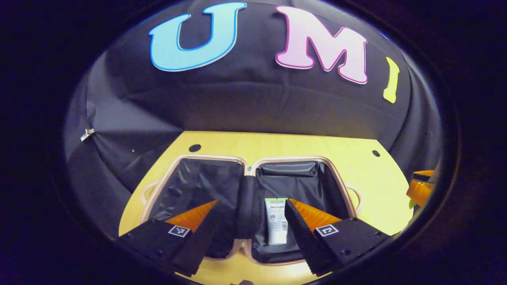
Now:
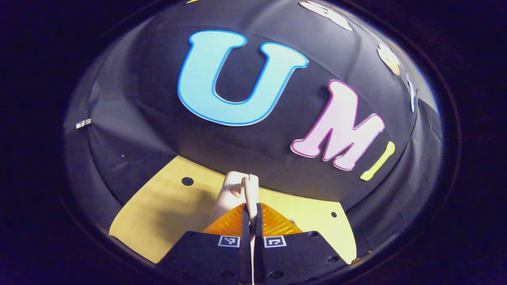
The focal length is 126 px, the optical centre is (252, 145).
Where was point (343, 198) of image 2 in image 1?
[378, 132]
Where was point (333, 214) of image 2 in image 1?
[375, 153]
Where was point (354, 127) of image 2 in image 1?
[333, 35]
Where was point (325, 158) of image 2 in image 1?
[326, 67]
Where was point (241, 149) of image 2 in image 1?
[229, 87]
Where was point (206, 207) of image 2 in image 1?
hidden
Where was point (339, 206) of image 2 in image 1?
[378, 144]
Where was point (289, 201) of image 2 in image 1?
[317, 142]
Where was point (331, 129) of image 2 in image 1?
[308, 37]
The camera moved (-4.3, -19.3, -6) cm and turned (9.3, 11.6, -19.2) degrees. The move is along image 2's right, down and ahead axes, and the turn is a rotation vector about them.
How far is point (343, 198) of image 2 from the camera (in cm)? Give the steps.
Match in image 1: (378, 132)
Lens distortion: too large to triangulate
Depth ≈ 61.0 cm
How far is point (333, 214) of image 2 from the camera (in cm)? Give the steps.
Match in image 1: (375, 153)
Lens distortion: too large to triangulate
Depth ≈ 56.4 cm
